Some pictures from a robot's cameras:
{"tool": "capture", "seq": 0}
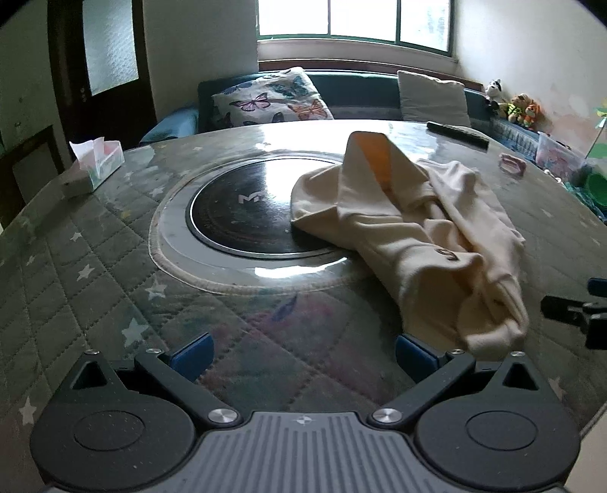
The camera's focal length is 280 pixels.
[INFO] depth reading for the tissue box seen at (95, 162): 36.7 centimeters
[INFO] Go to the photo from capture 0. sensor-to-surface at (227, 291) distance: 21.6 centimeters
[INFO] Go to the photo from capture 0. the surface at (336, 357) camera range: 17.4 centimeters
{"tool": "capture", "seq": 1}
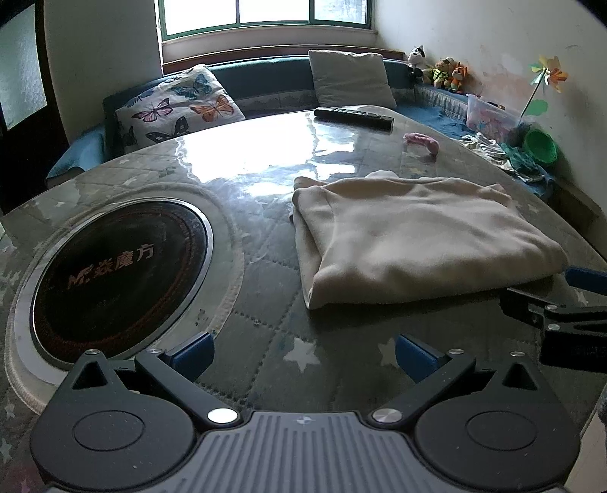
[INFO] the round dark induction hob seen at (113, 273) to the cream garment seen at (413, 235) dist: 29.1 centimeters
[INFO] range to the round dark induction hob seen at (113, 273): 23.9 centimeters
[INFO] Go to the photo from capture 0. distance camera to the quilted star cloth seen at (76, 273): 23.1 centimeters
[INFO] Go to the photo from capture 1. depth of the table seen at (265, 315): 20.6 centimeters
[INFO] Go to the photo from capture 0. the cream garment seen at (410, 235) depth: 20.8 centimeters
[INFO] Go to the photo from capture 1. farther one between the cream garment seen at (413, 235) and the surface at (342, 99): The surface at (342, 99)
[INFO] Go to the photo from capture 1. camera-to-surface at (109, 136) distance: 123.7 centimeters
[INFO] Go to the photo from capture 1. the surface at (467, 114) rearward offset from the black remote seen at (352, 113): 95.6 centimeters
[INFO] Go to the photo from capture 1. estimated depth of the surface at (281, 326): 19.9 centimeters
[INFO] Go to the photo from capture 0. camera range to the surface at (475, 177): 32.1 centimeters
